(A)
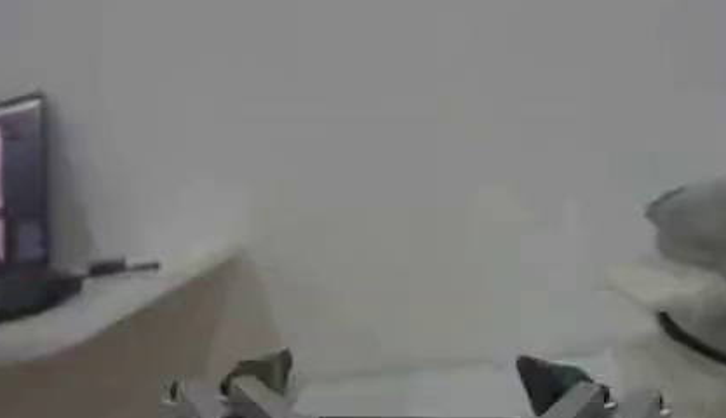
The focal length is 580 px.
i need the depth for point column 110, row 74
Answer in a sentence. The distance between the camera and point column 110, row 74 comes out to 79.5 cm.
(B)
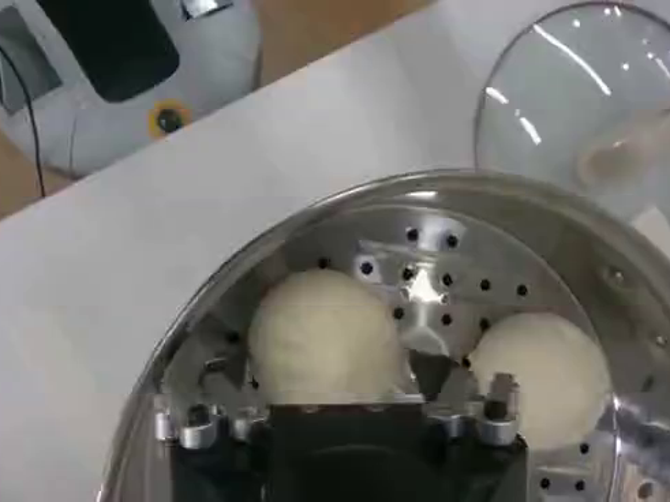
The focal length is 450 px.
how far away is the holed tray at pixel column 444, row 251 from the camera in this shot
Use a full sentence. The camera is separated from the holed tray at pixel column 444, row 251 by 26.2 cm.
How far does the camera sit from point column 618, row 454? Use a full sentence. The distance from the camera to point column 618, row 454 is 27.3 cm.
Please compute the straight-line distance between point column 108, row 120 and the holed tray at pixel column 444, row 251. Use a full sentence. Point column 108, row 120 and the holed tray at pixel column 444, row 251 are 77.8 cm apart.
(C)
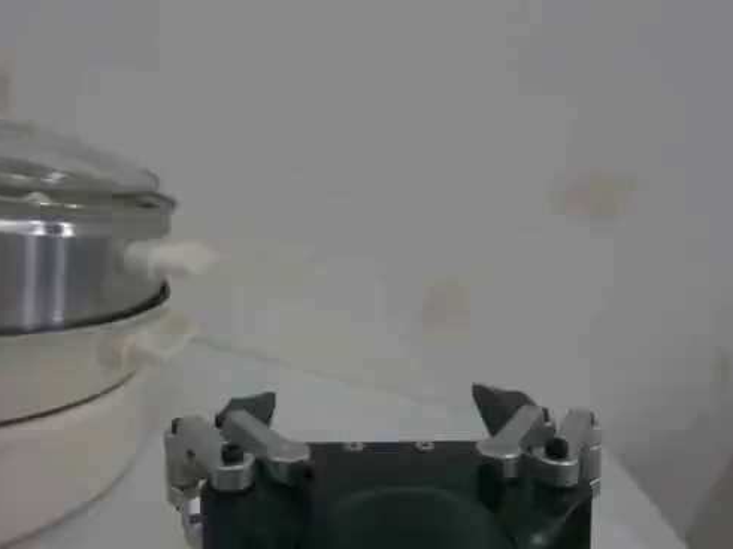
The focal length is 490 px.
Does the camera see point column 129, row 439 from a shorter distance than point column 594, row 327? yes
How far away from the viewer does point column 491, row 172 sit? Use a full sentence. The distance from the camera to point column 491, row 172 is 61.3 cm.
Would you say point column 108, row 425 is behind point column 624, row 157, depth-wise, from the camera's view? no
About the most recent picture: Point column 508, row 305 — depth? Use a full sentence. The estimated depth of point column 508, row 305 from the camera is 63.7 cm.
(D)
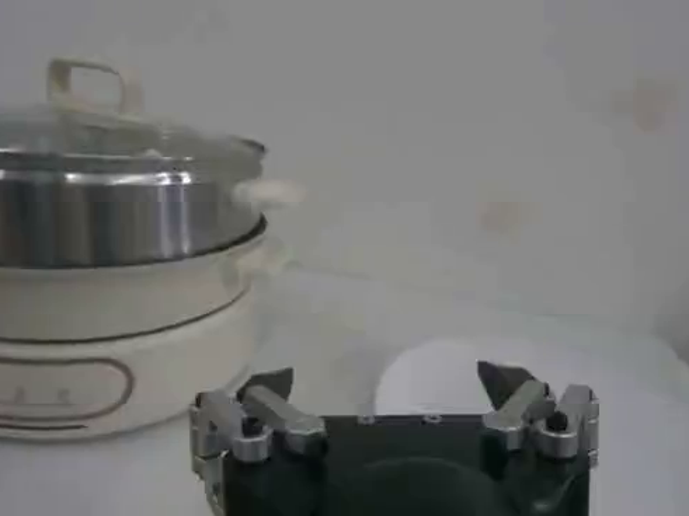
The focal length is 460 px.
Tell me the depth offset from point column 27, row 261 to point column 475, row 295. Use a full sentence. The additional distance from the camera to point column 475, row 295, beyond point column 27, row 261, is 39.9 cm.
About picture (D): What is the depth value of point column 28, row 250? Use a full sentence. Point column 28, row 250 has a depth from the camera of 30.0 cm.
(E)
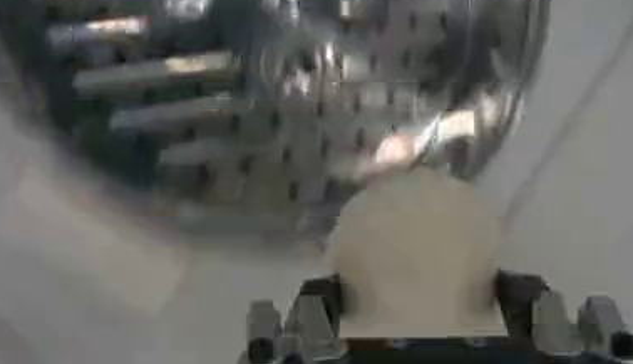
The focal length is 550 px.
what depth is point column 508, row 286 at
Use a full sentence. Point column 508, row 286 has a depth from the camera of 18.9 cm.
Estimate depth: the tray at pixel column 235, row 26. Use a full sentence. The depth of the tray at pixel column 235, row 26 is 31.5 cm.
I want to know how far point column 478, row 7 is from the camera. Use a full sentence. Seen from the camera, point column 478, row 7 lies at a depth of 33.9 cm.
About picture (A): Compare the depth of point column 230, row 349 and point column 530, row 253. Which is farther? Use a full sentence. Measured from the camera, the farther of point column 230, row 349 and point column 530, row 253 is point column 230, row 349.
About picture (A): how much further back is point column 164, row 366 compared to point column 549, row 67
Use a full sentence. With point column 549, row 67 set to zero depth, point column 164, row 366 sits at 17.9 cm.
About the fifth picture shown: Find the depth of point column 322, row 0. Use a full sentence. The z-distance from the camera to point column 322, row 0 is 32.9 cm.
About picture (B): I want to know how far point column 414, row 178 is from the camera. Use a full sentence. Along the camera's viewing axis, point column 414, row 178 is 18.2 cm out.
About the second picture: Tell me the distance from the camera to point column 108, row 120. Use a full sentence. Relative to the camera, point column 108, row 120 sits at a depth of 81.4 cm.
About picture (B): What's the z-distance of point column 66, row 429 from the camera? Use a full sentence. The distance between the lens and point column 66, row 429 is 34.5 cm.
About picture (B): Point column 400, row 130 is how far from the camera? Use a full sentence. From where the picture was taken, point column 400, row 130 is about 42.1 cm away.
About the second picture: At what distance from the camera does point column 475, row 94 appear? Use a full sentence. The camera is separated from point column 475, row 94 by 44.0 cm.
